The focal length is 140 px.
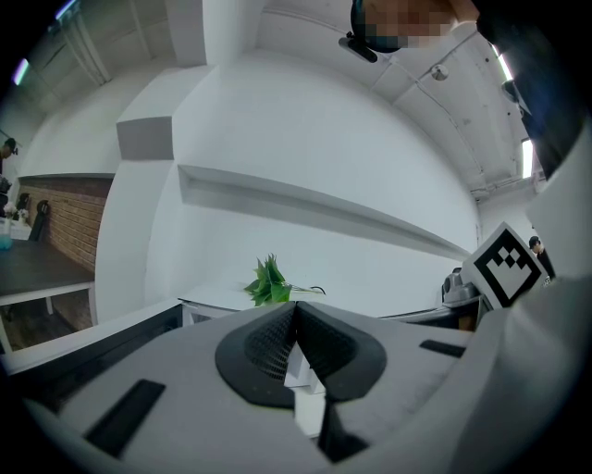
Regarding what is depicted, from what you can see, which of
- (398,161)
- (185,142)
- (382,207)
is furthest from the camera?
(398,161)

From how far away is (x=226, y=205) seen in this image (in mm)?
713

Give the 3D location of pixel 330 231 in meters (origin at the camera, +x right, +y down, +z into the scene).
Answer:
(0.218, -0.019, 0.875)

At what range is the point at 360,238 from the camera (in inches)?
36.95

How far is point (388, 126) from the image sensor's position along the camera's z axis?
3.332ft

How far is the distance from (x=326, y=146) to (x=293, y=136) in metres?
0.20

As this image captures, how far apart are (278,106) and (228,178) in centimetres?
57.0

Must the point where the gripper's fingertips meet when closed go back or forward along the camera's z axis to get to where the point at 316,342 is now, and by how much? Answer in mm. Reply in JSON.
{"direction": "back", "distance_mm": 31}

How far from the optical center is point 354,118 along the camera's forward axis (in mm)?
877

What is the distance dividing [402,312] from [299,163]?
150.3 cm

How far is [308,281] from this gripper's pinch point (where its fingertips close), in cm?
72.4

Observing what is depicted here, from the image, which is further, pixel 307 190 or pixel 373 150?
pixel 373 150

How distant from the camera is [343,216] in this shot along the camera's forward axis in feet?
3.01

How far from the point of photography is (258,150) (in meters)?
0.63

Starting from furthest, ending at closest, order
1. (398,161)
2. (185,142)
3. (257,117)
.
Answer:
(398,161) → (257,117) → (185,142)

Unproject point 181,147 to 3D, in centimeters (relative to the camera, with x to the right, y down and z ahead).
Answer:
(-55.5, -42.3, 49.5)

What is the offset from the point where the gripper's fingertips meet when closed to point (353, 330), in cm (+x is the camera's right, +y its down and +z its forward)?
(2.3, -0.2, -4.7)

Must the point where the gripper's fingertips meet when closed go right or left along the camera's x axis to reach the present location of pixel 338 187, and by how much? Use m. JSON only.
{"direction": "right", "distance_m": 0.220}

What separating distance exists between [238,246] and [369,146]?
3.673ft

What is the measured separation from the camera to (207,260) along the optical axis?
0.65 meters

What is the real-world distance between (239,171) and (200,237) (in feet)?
1.30

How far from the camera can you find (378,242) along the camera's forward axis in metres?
0.99

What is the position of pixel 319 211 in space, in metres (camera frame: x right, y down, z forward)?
(0.146, -0.148, 0.868)

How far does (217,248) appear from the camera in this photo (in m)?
0.68

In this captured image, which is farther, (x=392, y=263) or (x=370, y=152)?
(x=392, y=263)

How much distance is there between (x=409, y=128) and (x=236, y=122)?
195.7cm

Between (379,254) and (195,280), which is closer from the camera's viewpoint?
(195,280)
